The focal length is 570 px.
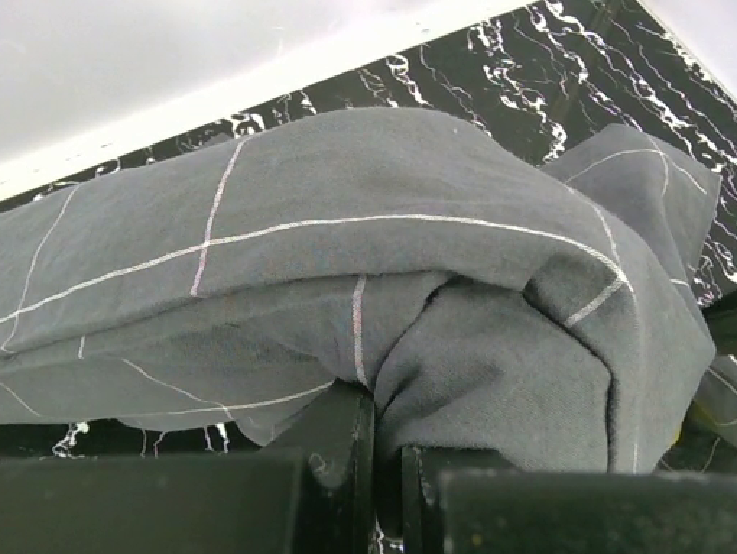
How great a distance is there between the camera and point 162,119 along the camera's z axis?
0.68 metres

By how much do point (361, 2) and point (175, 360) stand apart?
65.4 cm

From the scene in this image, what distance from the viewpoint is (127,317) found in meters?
0.14

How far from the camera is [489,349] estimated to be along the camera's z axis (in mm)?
98

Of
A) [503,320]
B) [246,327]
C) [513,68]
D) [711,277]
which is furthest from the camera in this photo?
[513,68]

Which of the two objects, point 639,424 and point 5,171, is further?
point 5,171

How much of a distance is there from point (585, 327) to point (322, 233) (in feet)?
0.17

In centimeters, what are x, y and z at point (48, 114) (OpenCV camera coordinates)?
(-33.8, -17.1, 61.4)

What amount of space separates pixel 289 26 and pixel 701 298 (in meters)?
0.56

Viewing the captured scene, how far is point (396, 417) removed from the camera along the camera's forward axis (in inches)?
3.80

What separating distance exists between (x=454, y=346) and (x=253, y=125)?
640mm

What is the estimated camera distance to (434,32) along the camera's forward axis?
2.495 feet

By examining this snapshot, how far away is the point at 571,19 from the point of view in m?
0.78

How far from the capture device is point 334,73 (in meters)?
0.73

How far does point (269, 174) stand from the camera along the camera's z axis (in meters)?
0.13

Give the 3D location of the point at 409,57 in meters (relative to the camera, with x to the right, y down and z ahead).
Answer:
(0.055, -0.289, 0.742)

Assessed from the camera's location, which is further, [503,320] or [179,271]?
[179,271]

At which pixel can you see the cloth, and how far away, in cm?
(369, 269), 10.5 cm
